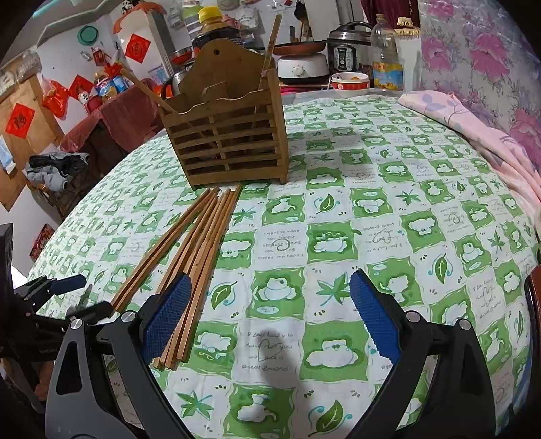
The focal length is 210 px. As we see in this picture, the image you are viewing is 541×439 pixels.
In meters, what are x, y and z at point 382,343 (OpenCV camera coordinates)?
(0.046, 0.052, 0.065)

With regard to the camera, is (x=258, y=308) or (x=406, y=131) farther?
(x=406, y=131)

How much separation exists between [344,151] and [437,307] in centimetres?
24.0

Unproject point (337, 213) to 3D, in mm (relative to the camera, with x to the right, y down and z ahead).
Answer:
(66, -3, 198)

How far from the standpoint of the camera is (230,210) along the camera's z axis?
0.24 meters

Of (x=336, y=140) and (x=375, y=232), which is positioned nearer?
(x=375, y=232)

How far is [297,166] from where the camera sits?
0.28m

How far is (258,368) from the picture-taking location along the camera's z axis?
113 mm

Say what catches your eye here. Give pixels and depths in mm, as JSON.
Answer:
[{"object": "table", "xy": [389, 203], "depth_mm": 193}, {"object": "loose chopsticks", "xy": [200, 243], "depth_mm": 206}, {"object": "slatted wooden holder", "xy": [230, 138], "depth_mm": 232}]

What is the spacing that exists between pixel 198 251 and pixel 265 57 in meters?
0.24

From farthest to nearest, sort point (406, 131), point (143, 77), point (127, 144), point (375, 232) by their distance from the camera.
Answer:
1. point (143, 77)
2. point (127, 144)
3. point (406, 131)
4. point (375, 232)

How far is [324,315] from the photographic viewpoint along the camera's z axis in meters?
0.13

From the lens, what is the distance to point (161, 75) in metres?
1.75

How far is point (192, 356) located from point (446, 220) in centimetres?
26.3

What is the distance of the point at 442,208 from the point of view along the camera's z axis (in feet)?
0.55

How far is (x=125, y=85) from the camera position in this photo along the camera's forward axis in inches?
51.75

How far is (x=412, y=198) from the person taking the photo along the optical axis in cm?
19.0

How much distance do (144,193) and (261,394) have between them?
1.154ft
